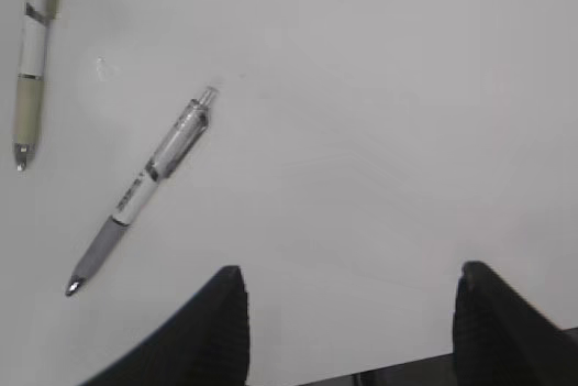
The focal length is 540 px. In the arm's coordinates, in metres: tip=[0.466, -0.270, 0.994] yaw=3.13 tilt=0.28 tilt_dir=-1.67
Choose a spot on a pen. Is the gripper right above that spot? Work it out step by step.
Pen: at (193, 121)
Where the gripper would land: (333, 157)
Offset right in the picture ≈ -0.080 m
Offset up in the picture ≈ 0.022 m
Picture right, in the arm's axes = (cos(yaw), sin(yaw)) = (cos(3.13), sin(3.13)) = (-1.000, 0.012)
Picture up, in the arm's axes = (-sin(yaw), cos(yaw)) = (-0.012, -1.000)
Move = offset right · picture right + offset up · picture up = -0.080 · (-1.000, 0.012) + 0.022 · (-0.012, -1.000) = (0.080, -0.023) m
New position = tip + move = (0.466, -0.270) + (0.080, -0.023) = (0.546, -0.293) m
Distance to move = √(0.080² + (-0.023)²) = 0.083 m
Lined up (within 0.02 m)? 0.083 ≥ 0.02, so no
